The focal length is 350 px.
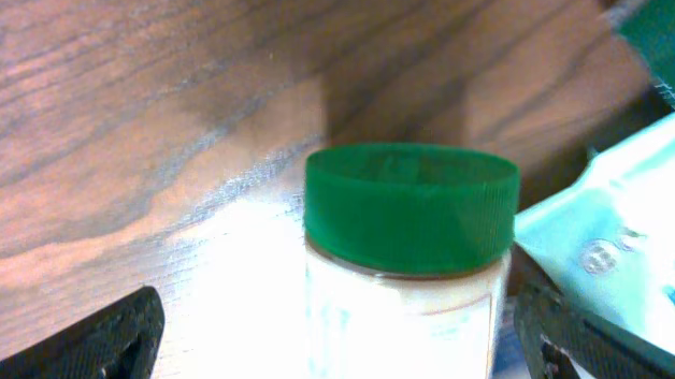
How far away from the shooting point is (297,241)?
0.16 m

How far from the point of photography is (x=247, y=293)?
16.4 centimetres

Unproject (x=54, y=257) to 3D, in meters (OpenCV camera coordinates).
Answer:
(-0.131, 0.031, 0.158)

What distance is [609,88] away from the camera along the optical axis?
0.14 meters

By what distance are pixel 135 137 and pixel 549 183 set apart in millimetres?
176

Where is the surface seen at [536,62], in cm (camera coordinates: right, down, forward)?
(7.8, -5.0, 13.7)

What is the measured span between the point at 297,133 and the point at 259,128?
1.6 cm

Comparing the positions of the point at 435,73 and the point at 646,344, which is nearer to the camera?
the point at 646,344

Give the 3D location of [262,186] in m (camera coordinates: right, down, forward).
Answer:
(-0.032, -0.001, 0.149)

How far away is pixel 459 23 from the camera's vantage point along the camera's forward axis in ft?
0.43

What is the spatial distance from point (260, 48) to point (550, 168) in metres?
0.13

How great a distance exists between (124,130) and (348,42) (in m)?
0.10

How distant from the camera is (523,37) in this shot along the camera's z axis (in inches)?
5.28

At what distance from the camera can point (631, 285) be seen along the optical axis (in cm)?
14.0

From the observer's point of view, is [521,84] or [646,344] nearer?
[646,344]

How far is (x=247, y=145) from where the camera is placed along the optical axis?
0.14 m

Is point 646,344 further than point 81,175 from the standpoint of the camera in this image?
No

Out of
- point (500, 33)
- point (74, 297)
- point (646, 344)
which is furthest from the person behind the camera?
point (74, 297)

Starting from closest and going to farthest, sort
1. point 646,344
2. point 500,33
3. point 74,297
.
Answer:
point 646,344
point 500,33
point 74,297

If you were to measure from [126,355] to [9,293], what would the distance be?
13.9cm

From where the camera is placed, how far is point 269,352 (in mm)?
174

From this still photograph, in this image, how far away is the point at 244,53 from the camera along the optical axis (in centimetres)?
13.4
